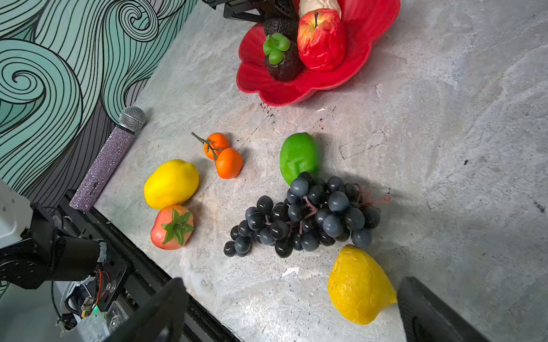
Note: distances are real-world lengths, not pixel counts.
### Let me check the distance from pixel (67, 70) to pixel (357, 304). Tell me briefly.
About 77.8 cm.

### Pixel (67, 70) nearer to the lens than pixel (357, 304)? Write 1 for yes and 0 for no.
0

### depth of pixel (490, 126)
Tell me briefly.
The depth is 20.5 cm.

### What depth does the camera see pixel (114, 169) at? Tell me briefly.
Somewhere near 55.2 cm.

